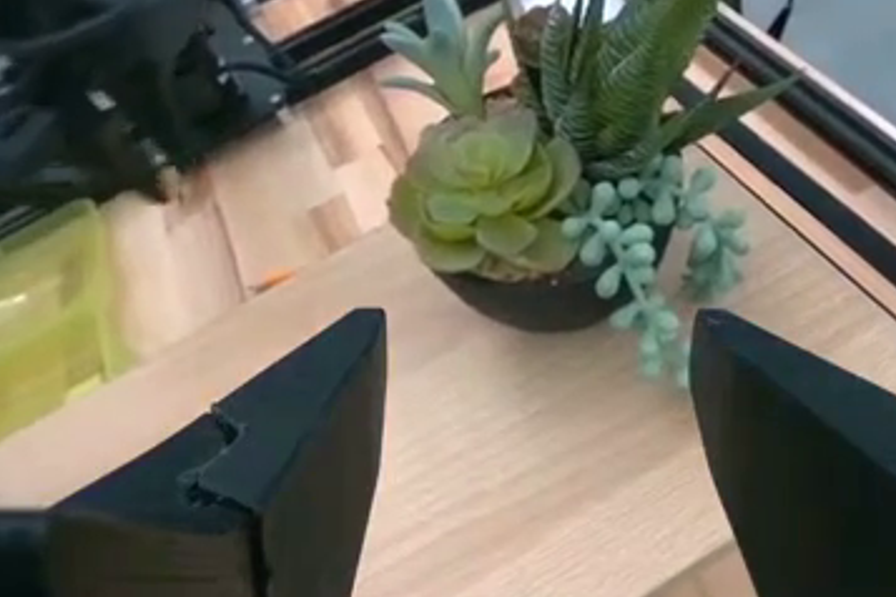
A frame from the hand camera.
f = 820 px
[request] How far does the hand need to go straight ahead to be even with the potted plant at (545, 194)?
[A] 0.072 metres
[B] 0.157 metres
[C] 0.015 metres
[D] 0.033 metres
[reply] B
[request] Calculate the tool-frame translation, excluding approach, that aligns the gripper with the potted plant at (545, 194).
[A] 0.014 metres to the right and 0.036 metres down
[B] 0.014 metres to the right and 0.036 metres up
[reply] A
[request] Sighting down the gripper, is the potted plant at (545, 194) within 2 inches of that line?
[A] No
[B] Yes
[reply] B
